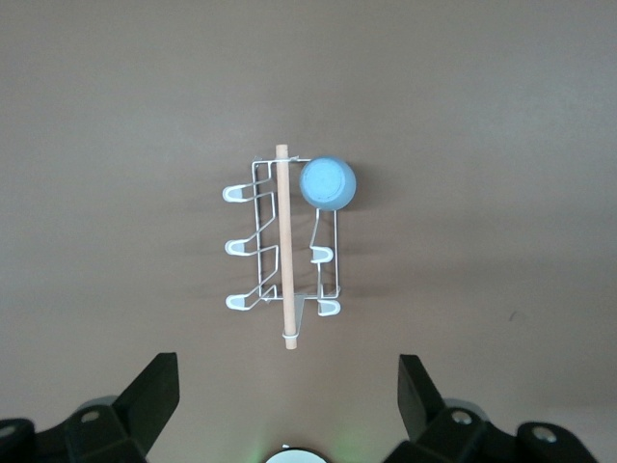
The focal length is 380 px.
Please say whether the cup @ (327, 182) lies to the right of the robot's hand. Yes
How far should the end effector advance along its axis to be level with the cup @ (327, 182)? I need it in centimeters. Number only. 29.1
